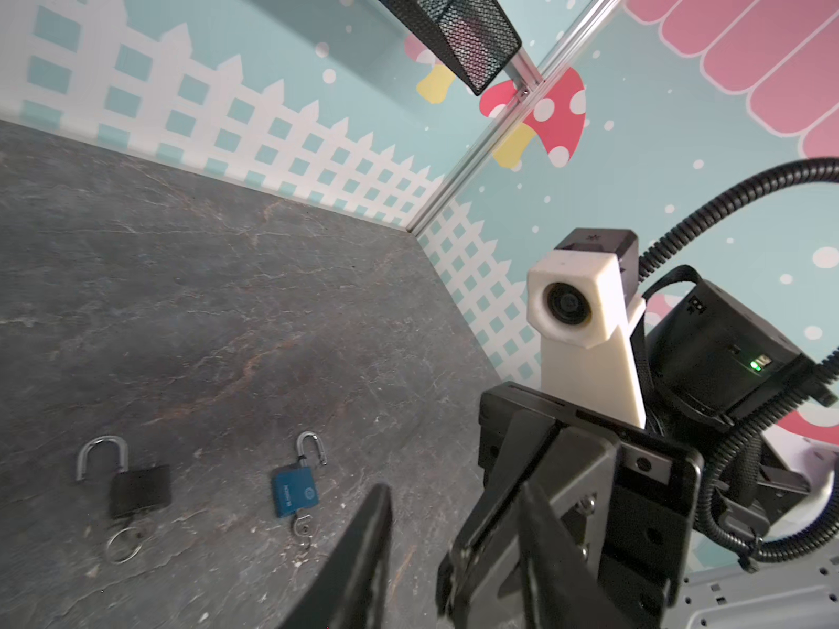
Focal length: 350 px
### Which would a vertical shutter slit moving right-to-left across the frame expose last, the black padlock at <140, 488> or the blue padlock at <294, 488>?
the black padlock

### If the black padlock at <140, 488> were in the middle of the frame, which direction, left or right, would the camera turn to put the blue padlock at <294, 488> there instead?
right

